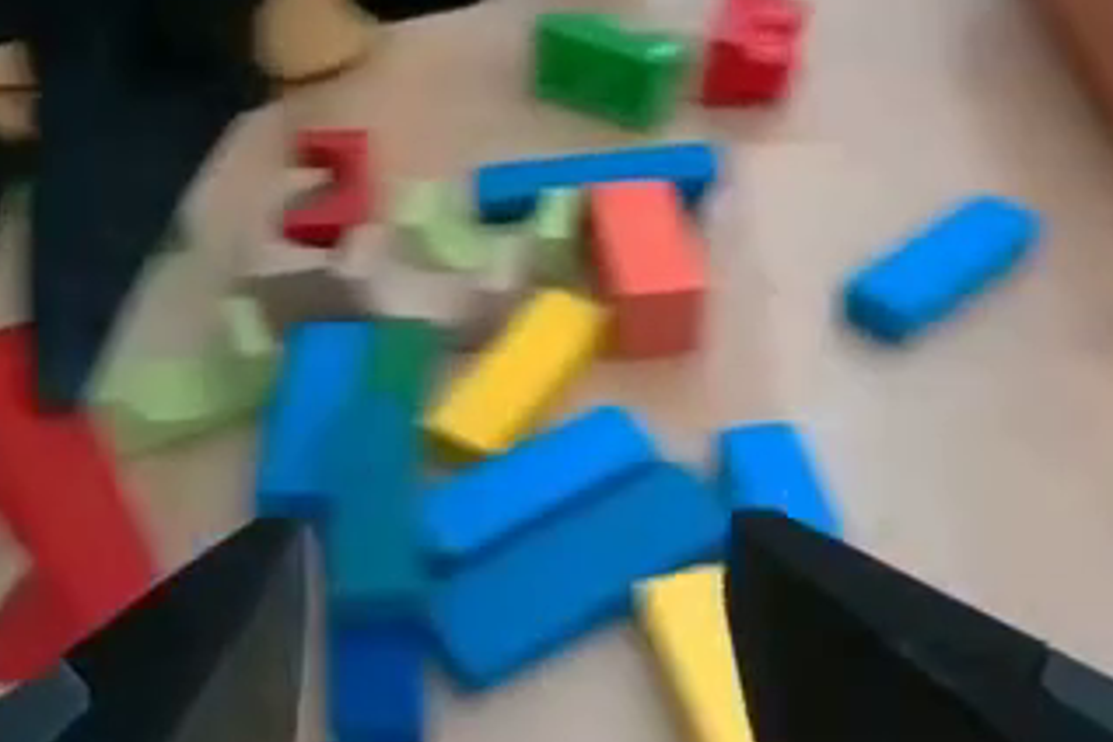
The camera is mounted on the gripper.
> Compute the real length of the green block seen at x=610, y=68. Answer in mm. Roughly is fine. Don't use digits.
Sixty-four millimetres
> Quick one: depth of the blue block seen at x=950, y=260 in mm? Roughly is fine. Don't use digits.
Three hundred eighty-three millimetres
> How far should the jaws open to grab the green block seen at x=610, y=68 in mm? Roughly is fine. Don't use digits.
Thirty-eight millimetres
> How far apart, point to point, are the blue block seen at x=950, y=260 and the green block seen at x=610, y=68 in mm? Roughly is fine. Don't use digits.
One hundred fifty-nine millimetres
